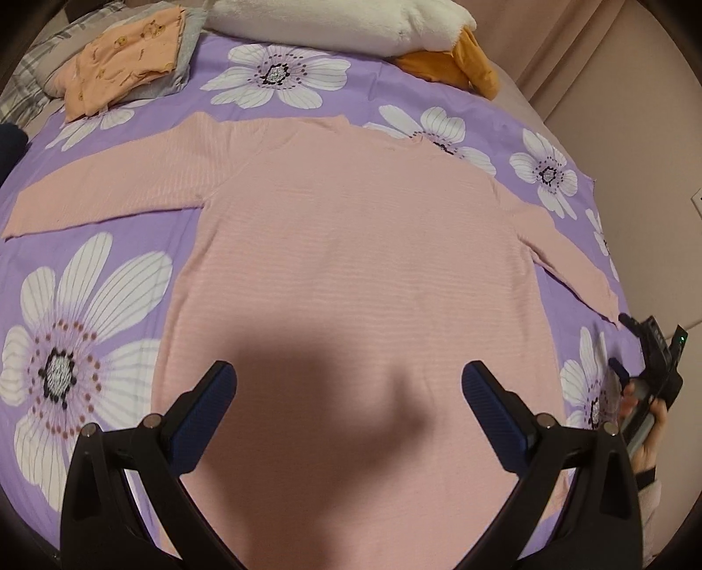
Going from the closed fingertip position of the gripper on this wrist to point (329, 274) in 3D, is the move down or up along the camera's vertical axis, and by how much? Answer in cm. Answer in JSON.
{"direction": "up", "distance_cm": 4.4}

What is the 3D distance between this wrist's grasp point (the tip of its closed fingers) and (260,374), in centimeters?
7.1

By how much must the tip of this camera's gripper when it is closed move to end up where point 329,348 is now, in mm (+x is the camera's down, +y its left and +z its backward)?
(8, 16, -52)

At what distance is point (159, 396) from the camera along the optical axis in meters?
0.133

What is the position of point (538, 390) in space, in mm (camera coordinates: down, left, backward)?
(103, -186, -209)

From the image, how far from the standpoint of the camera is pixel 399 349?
196 millimetres

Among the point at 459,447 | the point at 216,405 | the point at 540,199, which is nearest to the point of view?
the point at 216,405

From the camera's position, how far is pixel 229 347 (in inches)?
6.40

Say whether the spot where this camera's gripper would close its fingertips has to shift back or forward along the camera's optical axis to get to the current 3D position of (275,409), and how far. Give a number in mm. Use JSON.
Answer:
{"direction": "forward", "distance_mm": 24}

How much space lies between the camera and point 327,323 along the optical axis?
19.0 cm

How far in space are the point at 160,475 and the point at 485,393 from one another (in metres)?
0.106

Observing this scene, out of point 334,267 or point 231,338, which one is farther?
point 334,267

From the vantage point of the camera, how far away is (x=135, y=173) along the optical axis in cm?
20.2

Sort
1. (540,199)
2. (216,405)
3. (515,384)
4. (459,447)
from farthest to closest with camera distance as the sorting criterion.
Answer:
(540,199)
(515,384)
(459,447)
(216,405)

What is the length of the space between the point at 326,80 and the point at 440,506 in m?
0.571

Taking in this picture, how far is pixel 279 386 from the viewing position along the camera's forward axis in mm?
161

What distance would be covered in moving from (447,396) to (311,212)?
0.628 feet

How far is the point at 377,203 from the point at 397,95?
279mm

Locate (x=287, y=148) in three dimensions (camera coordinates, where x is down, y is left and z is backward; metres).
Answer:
(-0.153, 0.073, -0.265)

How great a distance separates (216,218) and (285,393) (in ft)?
0.501

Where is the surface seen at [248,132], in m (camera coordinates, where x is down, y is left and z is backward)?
(-0.183, 0.124, -0.264)

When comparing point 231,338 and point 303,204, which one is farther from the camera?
point 303,204

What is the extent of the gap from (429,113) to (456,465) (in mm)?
511

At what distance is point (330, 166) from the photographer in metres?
0.268

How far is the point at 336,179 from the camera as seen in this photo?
0.261 metres

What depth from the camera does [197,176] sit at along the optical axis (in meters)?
0.216

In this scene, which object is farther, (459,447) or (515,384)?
(515,384)
